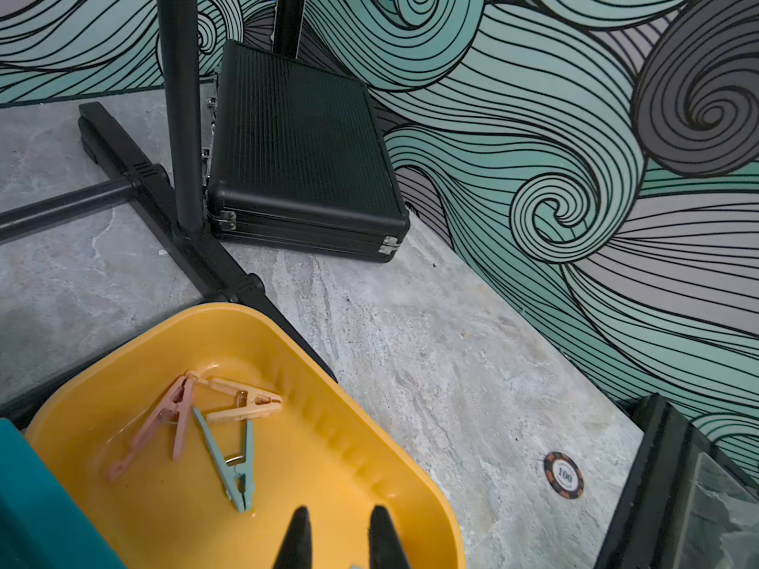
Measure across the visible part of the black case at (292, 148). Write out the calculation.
Real size ~ 19.8 cm
Endpoints: (214, 136), (390, 163)
Size in the image = sqrt((390 - 214)**2 + (163 - 136)**2) = 178 px
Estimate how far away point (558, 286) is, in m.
0.468
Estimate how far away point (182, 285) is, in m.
0.335
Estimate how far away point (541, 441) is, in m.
0.354
